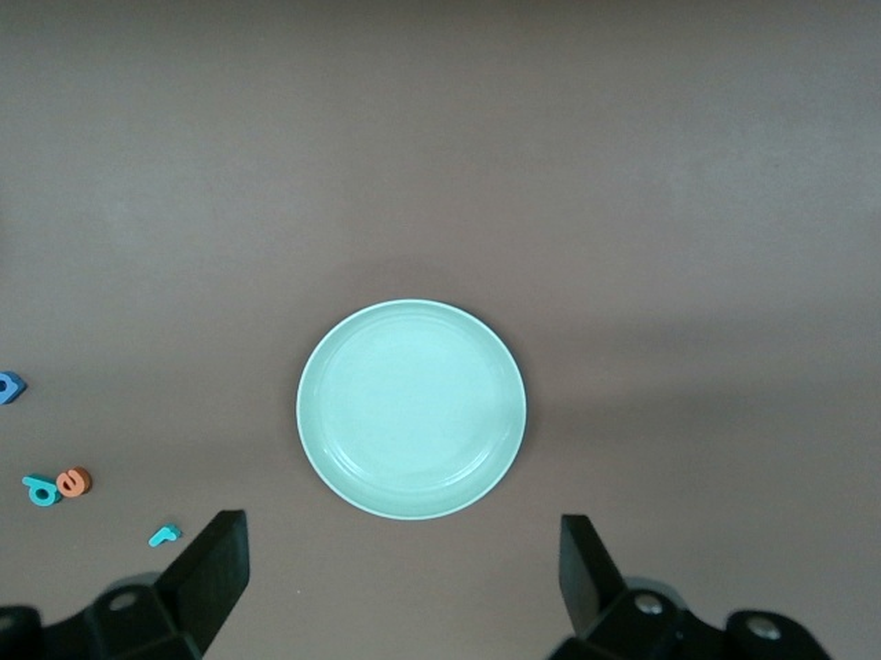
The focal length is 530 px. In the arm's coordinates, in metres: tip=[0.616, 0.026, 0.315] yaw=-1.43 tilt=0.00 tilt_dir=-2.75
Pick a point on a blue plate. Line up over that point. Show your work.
Blue plate: at (410, 398)
Spot straight below the gripper: (428, 357)
Error right in the picture ~ -0.015 m
Error up in the picture ~ -0.037 m
Picture right, in the arm's axes = (cos(yaw), sin(yaw)) = (cos(-1.43), sin(-1.43)) = (0.140, -0.990)
Picture up, in the arm's axes = (-sin(yaw), cos(yaw)) = (0.990, 0.140)
Move = error right * picture right + error up * picture up = -0.015 * (0.140, -0.990) + (-0.037) * (0.990, 0.140) = (-0.039, 0.010) m
Goal = tip + move = (0.616, 0.026) + (-0.039, 0.010) = (0.577, 0.036) m
Distance to move = sqrt((-0.039)**2 + 0.010**2) = 0.040 m
Lined up already (within 0.02 m)? 0.040 >= 0.02, so no
